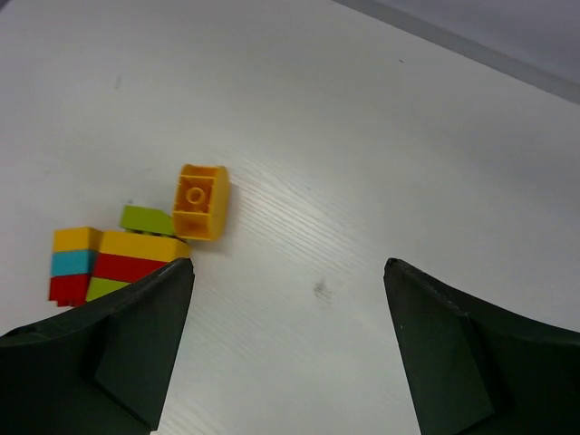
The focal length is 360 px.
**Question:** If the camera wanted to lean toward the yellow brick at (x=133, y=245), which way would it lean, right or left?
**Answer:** left

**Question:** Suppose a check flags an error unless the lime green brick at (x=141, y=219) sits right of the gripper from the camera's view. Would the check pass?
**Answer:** no

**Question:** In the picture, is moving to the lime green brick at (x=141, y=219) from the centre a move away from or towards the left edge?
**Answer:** towards

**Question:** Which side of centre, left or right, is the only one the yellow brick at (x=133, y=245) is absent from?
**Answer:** right

